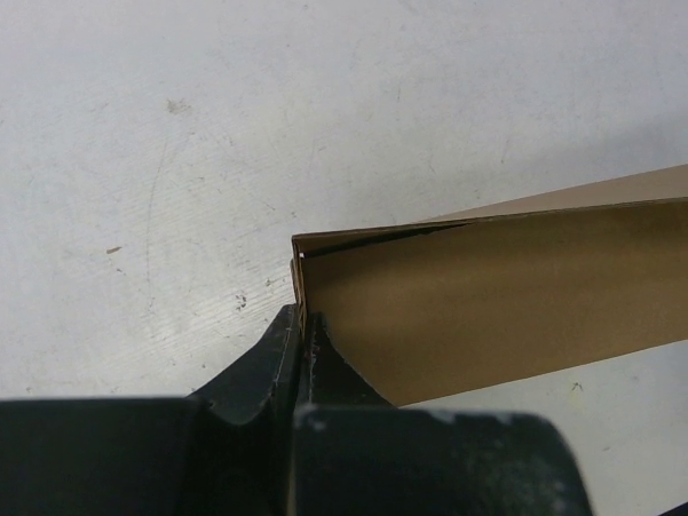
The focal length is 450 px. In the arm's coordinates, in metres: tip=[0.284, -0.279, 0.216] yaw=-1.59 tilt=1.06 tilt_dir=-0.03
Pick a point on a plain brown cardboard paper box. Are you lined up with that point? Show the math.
Plain brown cardboard paper box: at (521, 288)
Spot straight below the gripper: (310, 337)
Gap right in the image: about 0.090 m
Gap up in the image: about 0.017 m
Image right, in the arm's axes = (cos(yaw), sin(yaw)) = (cos(-1.59), sin(-1.59)) = (-0.019, -1.000)
Image up, in the arm's axes = (-sin(yaw), cos(yaw)) = (1.000, -0.019)
Move = gap right * image right + gap up * image up = 0.090 * (-0.019, -1.000) + 0.017 * (1.000, -0.019) = (0.015, -0.090) m
Goal = tip + move = (0.284, -0.279) + (0.015, -0.090) = (0.299, -0.369) m
Length of the move = sqrt(0.015^2 + (-0.090)^2) = 0.091 m
Lined up (within 0.02 m)? 0.091 >= 0.02, so no
